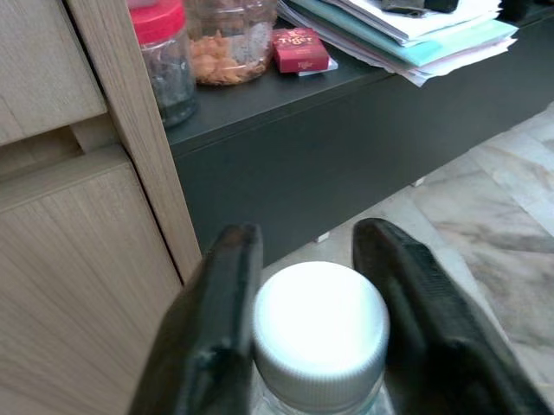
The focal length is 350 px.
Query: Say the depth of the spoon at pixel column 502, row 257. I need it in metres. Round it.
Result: This image doesn't seem to have a spoon in it.
